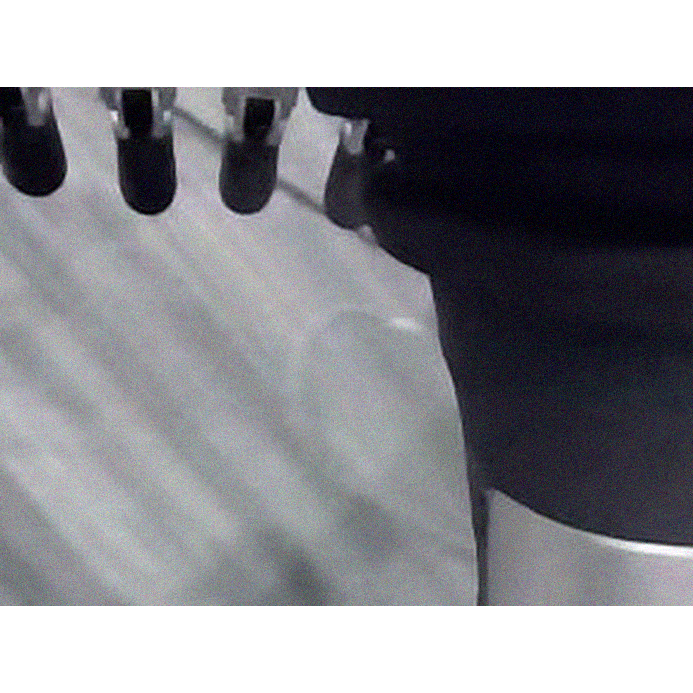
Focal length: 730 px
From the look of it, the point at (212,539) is 63.7 centimeters from the camera.
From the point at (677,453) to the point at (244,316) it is 59.3 centimeters.
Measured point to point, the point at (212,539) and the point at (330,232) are 31.3 centimeters apart.
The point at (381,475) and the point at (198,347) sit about 22.7 centimeters from each other.
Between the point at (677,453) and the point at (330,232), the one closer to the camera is the point at (677,453).
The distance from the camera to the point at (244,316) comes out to 65.8 centimeters.
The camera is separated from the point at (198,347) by 63.5 centimeters.
